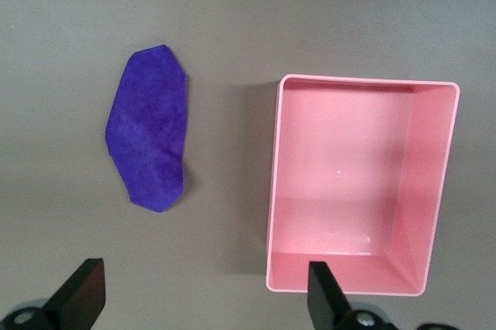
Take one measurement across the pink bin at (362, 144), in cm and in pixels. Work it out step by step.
Real size ≈ 33.2 cm
Edge pixels: (354, 292), (369, 79)
Size in pixels = √((369 - 354)² + (292 - 79)²) = 214 px
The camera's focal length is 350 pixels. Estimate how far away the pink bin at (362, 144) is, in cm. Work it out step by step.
Distance = focal length · real size / size in pixels = 350 · 33.2 / 214 = 54.3 cm
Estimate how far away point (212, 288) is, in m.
0.629
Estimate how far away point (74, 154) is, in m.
0.578
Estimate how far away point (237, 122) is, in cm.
56.6
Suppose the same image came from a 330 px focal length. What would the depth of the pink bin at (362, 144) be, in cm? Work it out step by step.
Distance = focal length · real size / size in pixels = 330 · 33.2 / 214 = 51.2 cm
